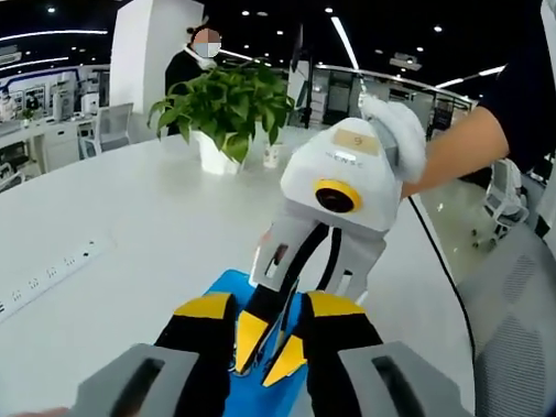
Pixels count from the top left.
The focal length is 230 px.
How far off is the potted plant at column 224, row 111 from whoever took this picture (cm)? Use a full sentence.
The depth of the potted plant at column 224, row 111 is 51.7 cm.
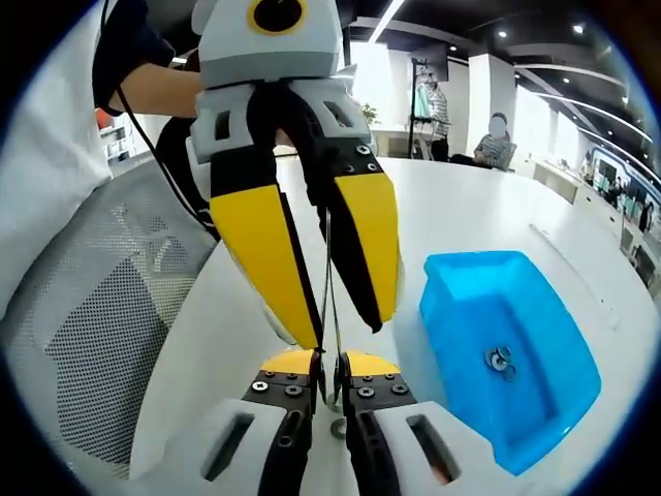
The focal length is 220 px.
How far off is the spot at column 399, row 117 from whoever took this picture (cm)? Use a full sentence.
The depth of the spot at column 399, row 117 is 326.4 cm.
